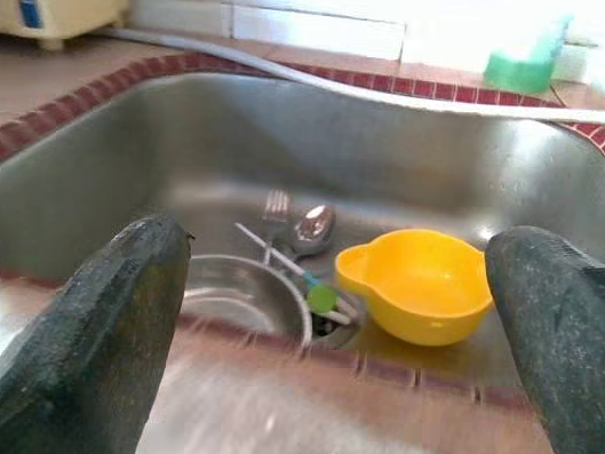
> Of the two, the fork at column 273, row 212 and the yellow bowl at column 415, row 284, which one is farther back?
The fork.
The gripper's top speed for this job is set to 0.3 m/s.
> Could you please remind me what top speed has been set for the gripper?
The gripper's top speed is set to 0.3 m/s.
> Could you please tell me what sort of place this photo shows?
A metal sink set in a tiled counter.
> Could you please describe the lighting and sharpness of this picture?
The light is bright, with the upper right washed out, and the picture is somewhat blurry, especially along the near counter.
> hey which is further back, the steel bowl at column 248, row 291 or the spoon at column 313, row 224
The spoon.
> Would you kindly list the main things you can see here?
I can see a yellow bowl, a round metal container, a fork, a spoon, some thin white and blue items, a round green piece, a long pale hose or cable and a container of green liquid.
